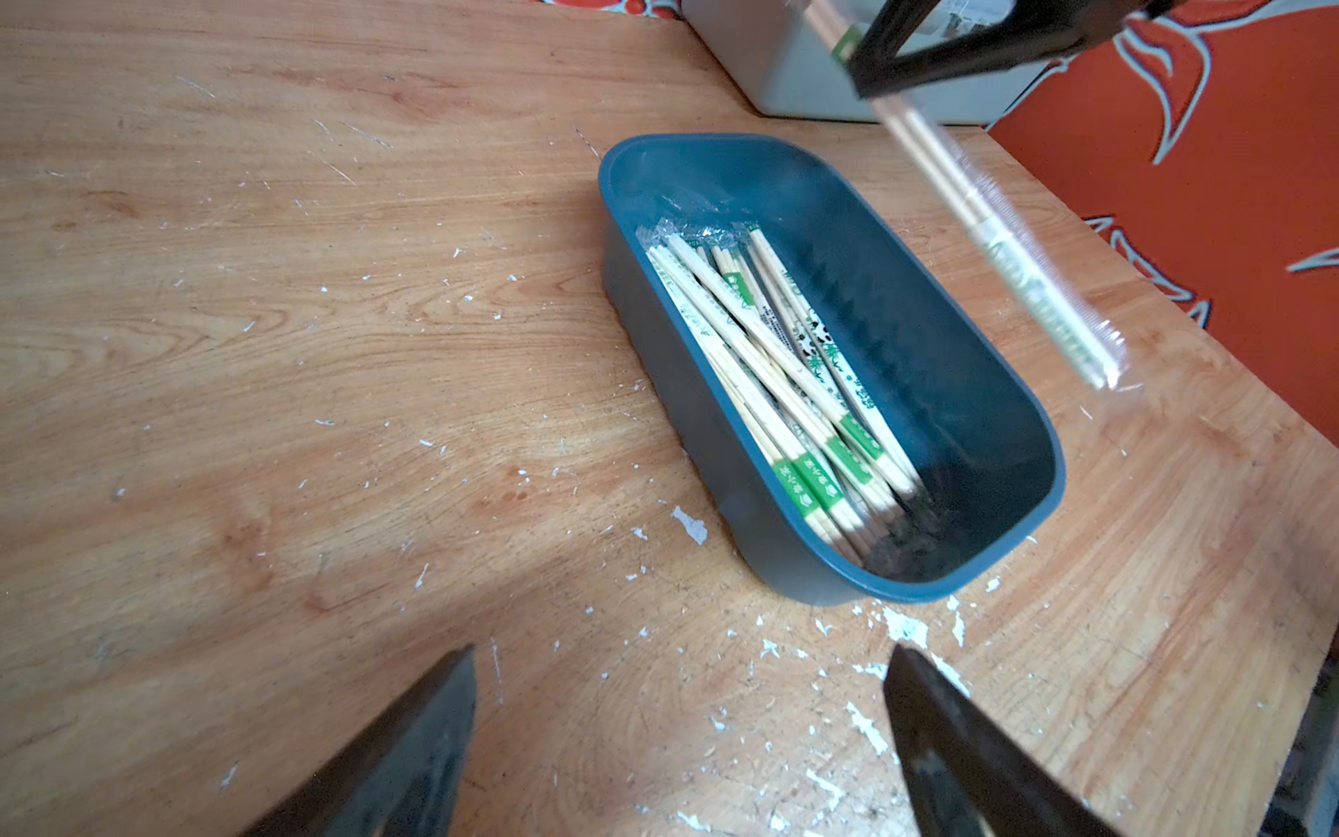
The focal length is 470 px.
From the image, the width of the blue storage box is estimated at 23.3cm.
The estimated depth of the blue storage box from the camera is 25.5cm.
